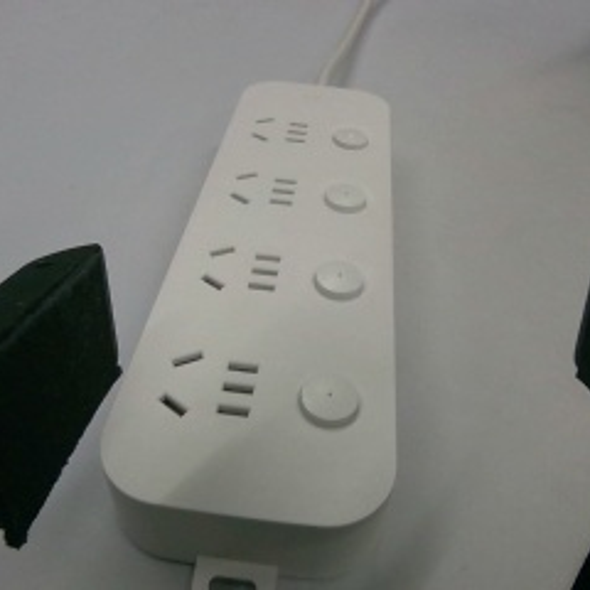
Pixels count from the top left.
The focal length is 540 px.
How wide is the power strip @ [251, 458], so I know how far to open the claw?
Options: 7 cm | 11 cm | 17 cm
7 cm

